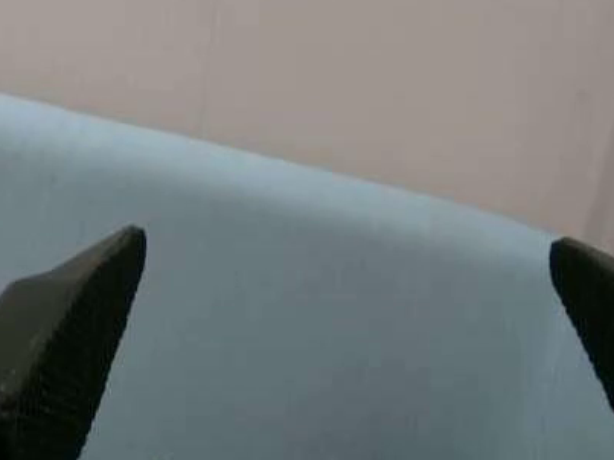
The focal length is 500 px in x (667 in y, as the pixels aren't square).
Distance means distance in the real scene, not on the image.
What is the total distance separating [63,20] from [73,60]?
0.132ft

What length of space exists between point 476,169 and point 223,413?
20.63 inches

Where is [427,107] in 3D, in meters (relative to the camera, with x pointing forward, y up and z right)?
(0.830, 0.152, 0.200)

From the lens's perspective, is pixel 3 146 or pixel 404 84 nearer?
pixel 3 146

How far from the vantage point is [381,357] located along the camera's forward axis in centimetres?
72.4

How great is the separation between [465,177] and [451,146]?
4.8cm

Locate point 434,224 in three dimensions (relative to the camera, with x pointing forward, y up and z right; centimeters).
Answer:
(73.2, 0.5, 18.8)

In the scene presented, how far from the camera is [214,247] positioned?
2.125ft

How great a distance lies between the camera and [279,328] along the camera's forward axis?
68.8 cm

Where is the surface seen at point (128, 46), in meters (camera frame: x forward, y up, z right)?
(0.704, 0.195, -0.254)

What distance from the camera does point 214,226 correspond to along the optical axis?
2.111ft

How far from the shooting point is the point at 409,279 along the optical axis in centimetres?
71.4

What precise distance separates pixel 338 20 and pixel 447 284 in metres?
0.34

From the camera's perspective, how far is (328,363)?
71.0cm

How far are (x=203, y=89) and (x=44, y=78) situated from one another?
0.713 feet

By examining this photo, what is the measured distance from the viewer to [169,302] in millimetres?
648

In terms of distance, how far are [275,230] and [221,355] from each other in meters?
0.15

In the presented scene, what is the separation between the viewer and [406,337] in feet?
2.38

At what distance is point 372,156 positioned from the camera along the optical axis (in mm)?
812
